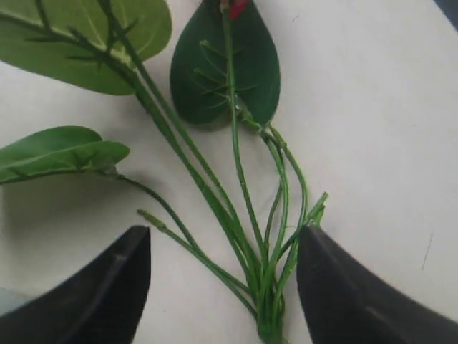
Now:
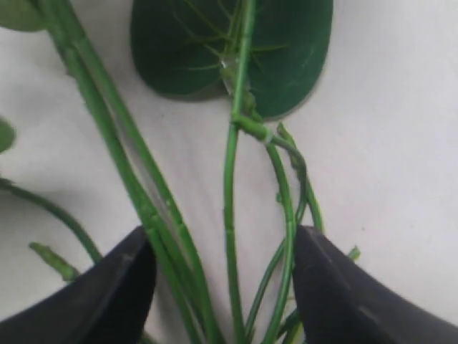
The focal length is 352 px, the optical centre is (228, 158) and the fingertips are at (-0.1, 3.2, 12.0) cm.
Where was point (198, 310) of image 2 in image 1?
[235, 235]
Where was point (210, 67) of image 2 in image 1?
[221, 103]
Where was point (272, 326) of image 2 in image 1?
[278, 243]
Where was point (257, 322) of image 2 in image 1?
[270, 239]
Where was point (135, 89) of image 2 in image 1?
[181, 121]
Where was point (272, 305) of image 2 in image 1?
[277, 230]
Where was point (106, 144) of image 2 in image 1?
[172, 147]
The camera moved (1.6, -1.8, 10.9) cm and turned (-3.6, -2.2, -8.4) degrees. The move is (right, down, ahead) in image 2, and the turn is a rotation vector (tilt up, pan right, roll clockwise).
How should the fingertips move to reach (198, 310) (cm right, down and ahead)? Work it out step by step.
Match in image 1: (235, 235)
Lens distortion: small
Corrected for the turn = (235, 235) rotated by (3.6, 2.2, 8.4) degrees = (239, 213)
Disparity in y = 213 − 310 = -97 px
Pixels from centre = 213 − 158 = 55 px
Depth = (focal length × move down − pixels from centre × move ahead) / disparity = (352 × (-1.8) − 55 × 10.9) / (-97) = (-633.6 − 599.5) / (-97) = -1233.1 / (-97) = 12.7 cm
Right of the camera = (x − centre x) × depth / focal length = (198 − 228) × 12.7 / 352 = -1.1 cm
Down from the camera = (y − centre y) × depth / focal length = (310 − 158) × 12.7 / 352 = 5.5 cm
From the fingertips = (right, down, depth) − fingertips = (-1.1, 5.5, 12.7) − (-0.1, 3.2, 12.0) = (-1.0, 2.3, 0.7) cm
If I closed now, would that point be between the fingertips? no
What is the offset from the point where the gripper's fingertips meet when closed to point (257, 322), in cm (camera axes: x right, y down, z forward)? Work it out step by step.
Match in image 1: (270, 239)
Lens distortion: small
Corrected for the turn = (270, 239) rotated by (3.6, 2.2, 8.4) degrees = (272, 223)
Disparity in y = 223 − 322 = -99 px
Pixels from centre = 223 − 158 = 65 px
Depth = (focal length × move down − pixels from centre × move ahead) / disparity = (352 × (-1.8) − 65 × 10.9) / (-99) = (-633.6 − 708.5) / (-99) = -1342.1 / (-99) = 13.6 cm
Right of the camera = (x − centre x) × depth / focal length = (257 − 228) × 13.6 / 352 = 1.1 cm
Down from the camera = (y − centre y) × depth / focal length = (322 − 158) × 13.6 / 352 = 6.3 cm
From the fingertips = (right, down, depth) − fingertips = (1.1, 6.3, 13.6) − (-0.1, 3.2, 12.0) = (1.2, 3.1, 1.6) cm
If I closed now, would that point be between the fingertips? no
